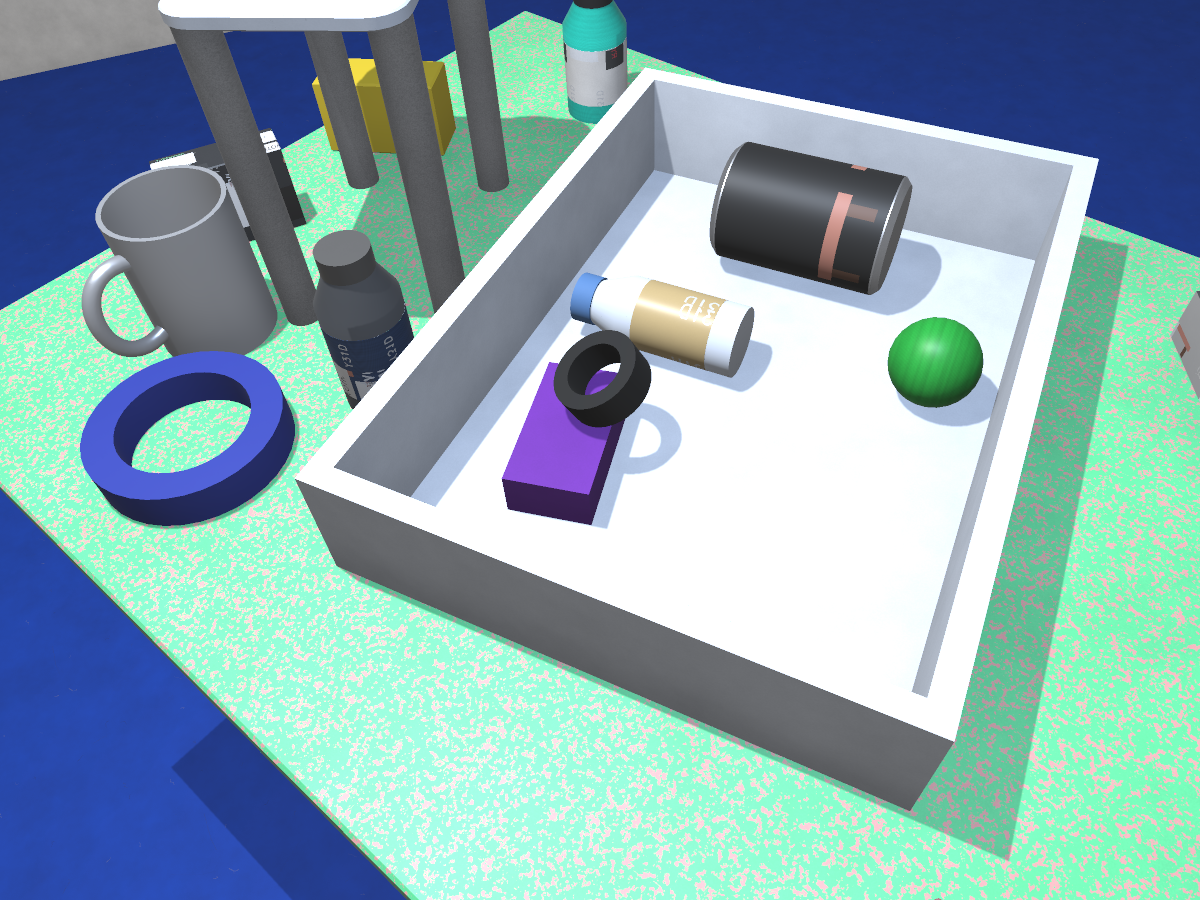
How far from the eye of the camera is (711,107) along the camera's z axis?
0.638 meters

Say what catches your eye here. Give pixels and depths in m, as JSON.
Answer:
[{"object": "ball", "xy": [935, 362], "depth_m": 0.500}, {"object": "bottle", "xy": [667, 320], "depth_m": 0.538}]

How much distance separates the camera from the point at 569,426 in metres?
0.502

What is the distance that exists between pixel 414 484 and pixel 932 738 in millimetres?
293

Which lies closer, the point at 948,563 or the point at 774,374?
the point at 948,563

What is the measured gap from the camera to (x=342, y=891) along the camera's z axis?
3.585 feet

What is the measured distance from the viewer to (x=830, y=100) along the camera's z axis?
2.146 m

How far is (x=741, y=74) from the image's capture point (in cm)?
223.7

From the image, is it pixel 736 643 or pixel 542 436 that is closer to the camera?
pixel 736 643

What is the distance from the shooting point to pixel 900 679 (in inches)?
16.94

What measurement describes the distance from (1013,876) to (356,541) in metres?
0.323

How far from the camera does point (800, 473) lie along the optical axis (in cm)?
50.9

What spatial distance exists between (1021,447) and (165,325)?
1.588 ft

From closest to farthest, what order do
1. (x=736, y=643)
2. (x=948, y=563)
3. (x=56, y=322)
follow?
(x=736, y=643)
(x=948, y=563)
(x=56, y=322)

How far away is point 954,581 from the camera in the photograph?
402mm

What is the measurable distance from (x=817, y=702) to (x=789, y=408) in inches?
8.56

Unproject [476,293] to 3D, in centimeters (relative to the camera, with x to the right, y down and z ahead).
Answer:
(-6.7, -8.5, 50.7)

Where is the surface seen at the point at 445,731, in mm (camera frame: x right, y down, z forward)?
(-71, 129, 427)
